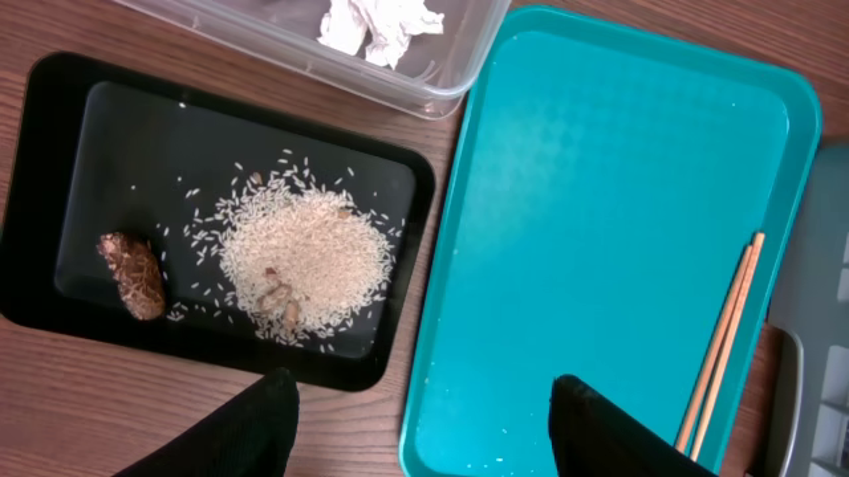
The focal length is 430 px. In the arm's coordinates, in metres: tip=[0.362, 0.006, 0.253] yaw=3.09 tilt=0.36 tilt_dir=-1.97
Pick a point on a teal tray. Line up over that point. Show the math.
Teal tray: at (641, 137)
Going straight down, the gripper lands at: (383, 244)
Gap right in the picture ≈ 0.217 m
Gap up in the picture ≈ 0.091 m
Picture right, in the arm's axes = (cos(yaw), sin(yaw)) = (cos(3.09), sin(3.09)) = (-0.999, 0.052)
Picture up, in the arm's axes = (-sin(yaw), cos(yaw)) = (-0.052, -0.999)
Move = gap right · picture right + gap up · picture up = 0.217 · (-0.999, 0.052) + 0.091 · (-0.052, -0.999) = (-0.222, -0.080) m
New position = tip + move = (0.362, 0.006) + (-0.222, -0.080) = (0.140, -0.074) m
Distance to move = √((-0.222)² + (-0.080)²) = 0.236 m
Lined up to begin with (within 0.02 m)? 0.236 ≥ 0.02, so no
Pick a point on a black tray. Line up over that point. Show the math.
Black tray: at (125, 131)
Going straight down, the gripper lands at: (383, 244)
Gap right in the picture ≈ -0.190 m
Gap up in the picture ≈ 0.084 m
Picture right, in the arm's axes = (cos(yaw), sin(yaw)) = (cos(3.09), sin(3.09)) = (-0.999, 0.052)
Picture up, in the arm's axes = (-sin(yaw), cos(yaw)) = (-0.052, -0.999)
Move = gap right · picture right + gap up · picture up = -0.190 · (-0.999, 0.052) + 0.084 · (-0.052, -0.999) = (0.185, -0.094) m
New position = tip + move = (0.362, 0.006) + (0.185, -0.094) = (0.547, -0.088) m
Distance to move = √(0.185² + (-0.094)²) = 0.208 m
Lined up to begin with (within 0.02 m)? 0.208 ≥ 0.02, so no
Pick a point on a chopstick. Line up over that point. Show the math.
Chopstick: at (759, 237)
Going straight down, the gripper lands at: (383, 244)
Gap right in the picture ≈ 0.339 m
Gap up in the picture ≈ 0.004 m
Picture right, in the arm's axes = (cos(yaw), sin(yaw)) = (cos(3.09), sin(3.09)) = (-0.999, 0.052)
Picture up, in the arm's axes = (-sin(yaw), cos(yaw)) = (-0.052, -0.999)
Move = gap right · picture right + gap up · picture up = 0.339 · (-0.999, 0.052) + 0.004 · (-0.052, -0.999) = (-0.339, 0.014) m
New position = tip + move = (0.362, 0.006) + (-0.339, 0.014) = (0.023, 0.020) m
Distance to move = √((-0.339)² + 0.014²) = 0.339 m
Lined up to begin with (within 0.02 m)? 0.339 ≥ 0.02, so no
